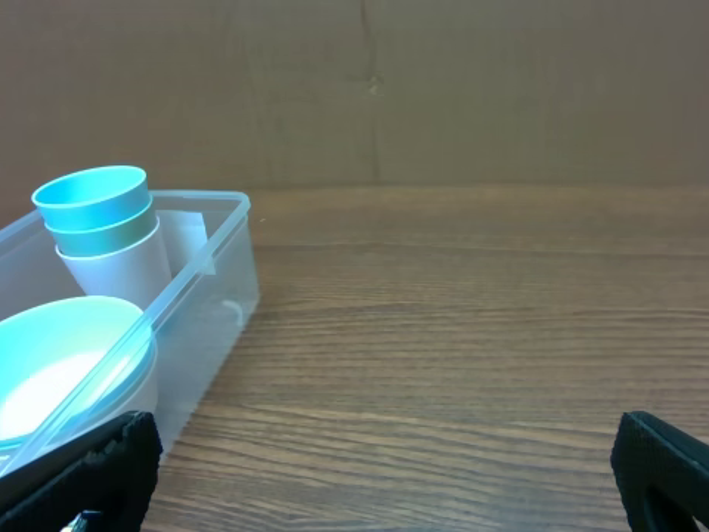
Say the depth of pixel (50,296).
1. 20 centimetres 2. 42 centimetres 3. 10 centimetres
2. 42 centimetres
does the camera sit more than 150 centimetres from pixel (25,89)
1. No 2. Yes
1. No
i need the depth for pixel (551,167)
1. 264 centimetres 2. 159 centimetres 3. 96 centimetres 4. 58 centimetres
4. 58 centimetres
